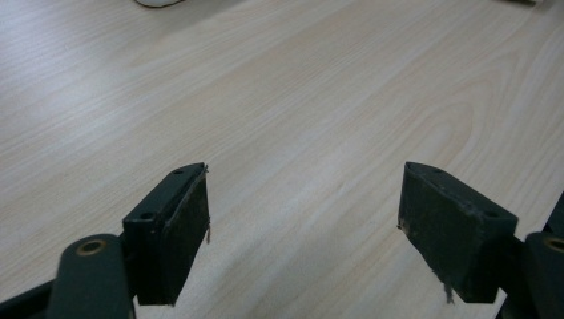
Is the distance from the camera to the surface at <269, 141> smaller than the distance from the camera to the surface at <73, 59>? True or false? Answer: True
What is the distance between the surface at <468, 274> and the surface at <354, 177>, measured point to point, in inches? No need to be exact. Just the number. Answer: 3
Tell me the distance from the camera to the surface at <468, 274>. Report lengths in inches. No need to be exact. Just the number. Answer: 3
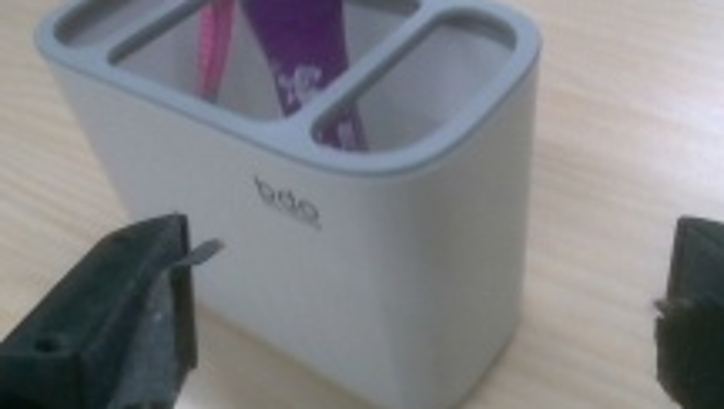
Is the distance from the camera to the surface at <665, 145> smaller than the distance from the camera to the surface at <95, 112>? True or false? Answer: False
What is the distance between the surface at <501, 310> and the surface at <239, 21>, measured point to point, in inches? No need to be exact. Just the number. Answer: 5
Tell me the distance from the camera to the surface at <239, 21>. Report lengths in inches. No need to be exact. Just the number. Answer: 10
